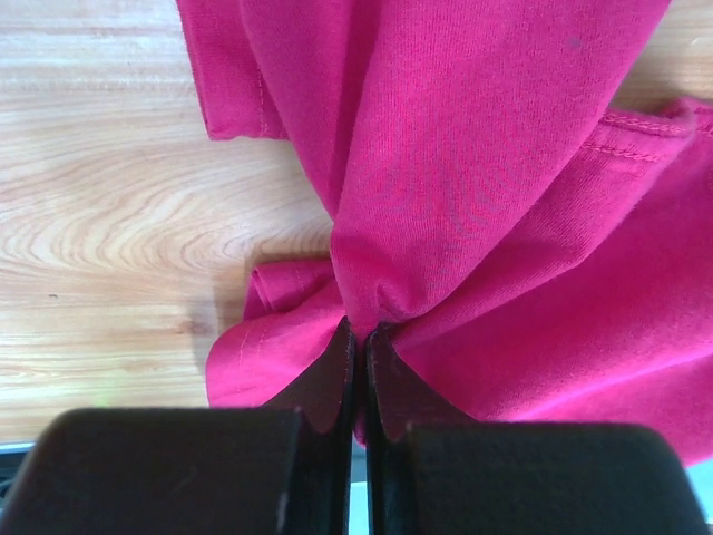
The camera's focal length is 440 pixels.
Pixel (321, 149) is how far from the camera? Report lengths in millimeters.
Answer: 119 mm
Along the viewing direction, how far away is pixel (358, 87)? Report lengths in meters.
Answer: 0.109 m
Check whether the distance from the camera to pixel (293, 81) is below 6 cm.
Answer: No
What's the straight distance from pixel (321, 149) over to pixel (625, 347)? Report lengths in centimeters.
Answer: 11.5 cm
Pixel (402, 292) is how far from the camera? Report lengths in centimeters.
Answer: 12.6 cm
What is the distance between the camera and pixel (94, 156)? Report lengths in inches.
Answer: 5.2 in
